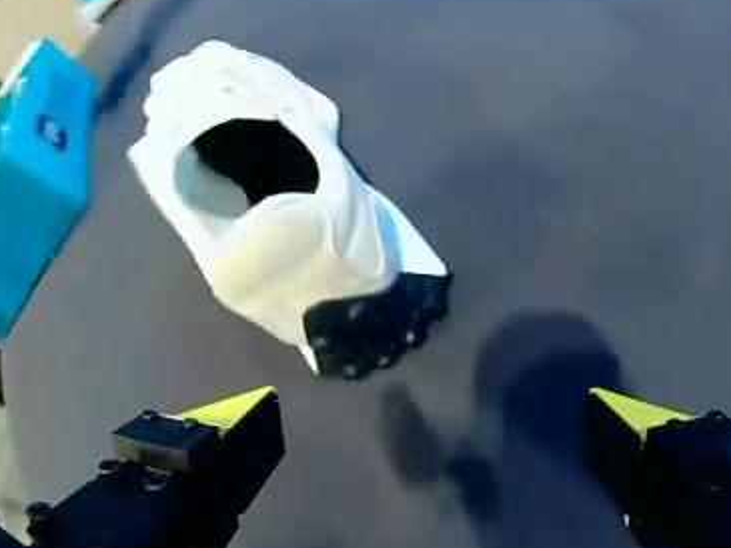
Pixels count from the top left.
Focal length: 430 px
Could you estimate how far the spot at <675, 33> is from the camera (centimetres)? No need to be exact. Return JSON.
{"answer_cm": 20}

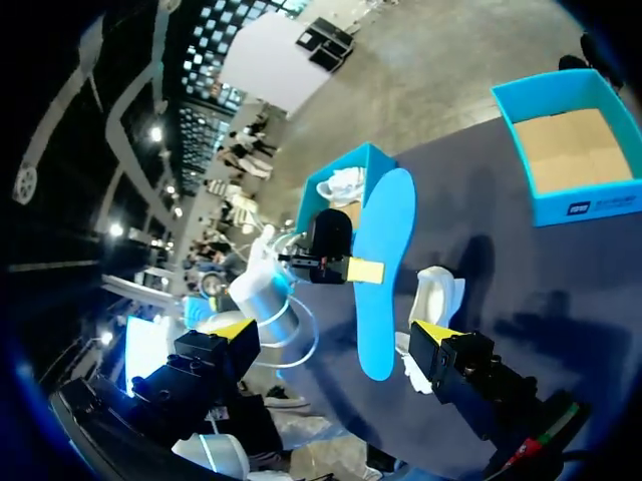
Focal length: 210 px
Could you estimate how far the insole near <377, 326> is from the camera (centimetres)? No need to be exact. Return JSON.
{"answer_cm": 23}

